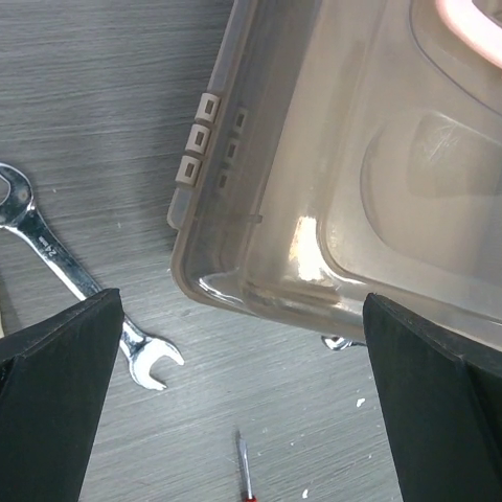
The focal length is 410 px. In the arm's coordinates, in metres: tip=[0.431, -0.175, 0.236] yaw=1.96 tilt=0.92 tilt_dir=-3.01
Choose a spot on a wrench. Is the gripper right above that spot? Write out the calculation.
Wrench: at (16, 214)
Where the gripper would land: (230, 294)
Offset right in the image ≈ -0.114 m
Offset up in the image ≈ 0.043 m
Image right, in the arm's axes = (cos(yaw), sin(yaw)) = (cos(1.96), sin(1.96)) = (-0.379, 0.925)
Image up, in the arm's axes = (-sin(yaw), cos(yaw)) = (-0.925, -0.379)
Move = offset right × image right + offset up × image up = -0.114 × (-0.379, 0.925) + 0.043 × (-0.925, -0.379) = (0.003, -0.122) m
New position = tip + move = (0.431, -0.175) + (0.003, -0.122) = (0.434, -0.297) m
Distance to move = √(0.003² + (-0.122)²) = 0.122 m
Lined up (within 0.02 m)? 0.122 ≥ 0.02, so no
